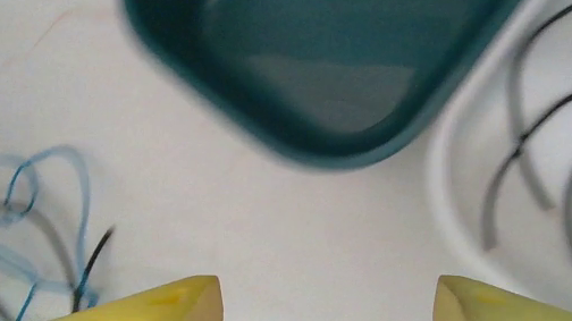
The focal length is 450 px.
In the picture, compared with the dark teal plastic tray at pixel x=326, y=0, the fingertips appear lower.
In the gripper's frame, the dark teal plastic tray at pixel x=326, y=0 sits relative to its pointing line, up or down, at 0.029 m up.
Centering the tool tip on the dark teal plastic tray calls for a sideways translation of 0.001 m left.
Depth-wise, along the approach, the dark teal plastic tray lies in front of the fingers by 0.192 m.
